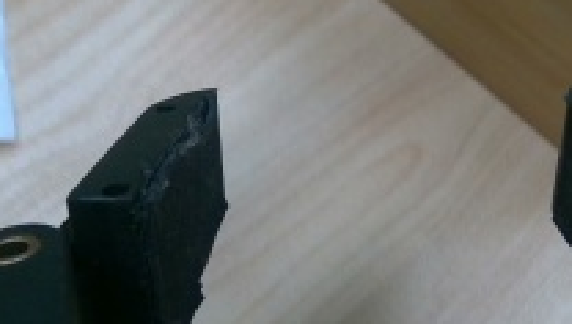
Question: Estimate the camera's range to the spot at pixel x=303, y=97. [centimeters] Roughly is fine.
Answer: Roughly 17 centimeters.

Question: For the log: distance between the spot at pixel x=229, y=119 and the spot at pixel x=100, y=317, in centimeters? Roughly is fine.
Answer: Roughly 10 centimeters.

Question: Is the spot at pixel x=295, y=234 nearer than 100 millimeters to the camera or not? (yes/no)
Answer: No.

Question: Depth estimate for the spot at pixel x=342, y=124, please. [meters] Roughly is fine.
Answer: Roughly 0.16 meters.

